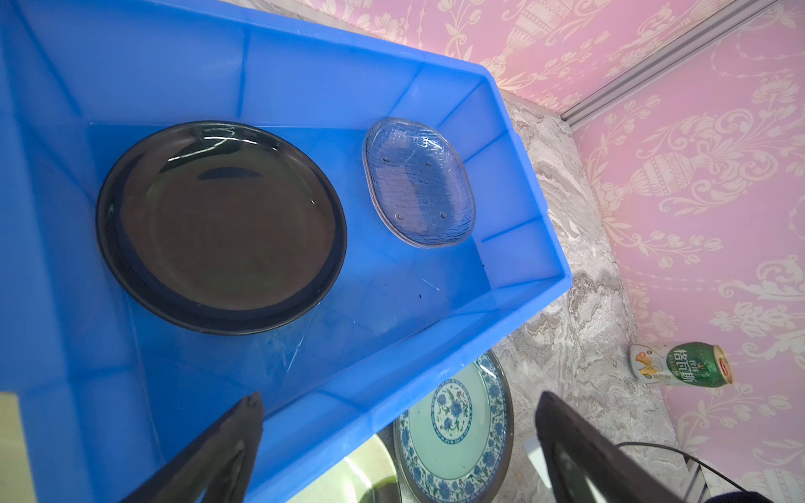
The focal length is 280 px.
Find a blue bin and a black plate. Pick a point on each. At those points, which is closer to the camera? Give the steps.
Blue bin: pixel (121, 383), depth ≈ 13.8 cm
Black plate: pixel (222, 222), depth ≈ 20.0 cm
Compare the depths: 13.8 < 20.0
Answer: blue bin
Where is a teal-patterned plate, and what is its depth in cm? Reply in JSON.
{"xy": [454, 434], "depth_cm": 27.9}
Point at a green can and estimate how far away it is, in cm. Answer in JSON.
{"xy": [694, 364], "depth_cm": 44.0}
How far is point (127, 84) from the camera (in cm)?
17.5
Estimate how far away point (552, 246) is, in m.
0.296
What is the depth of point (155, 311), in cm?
15.7
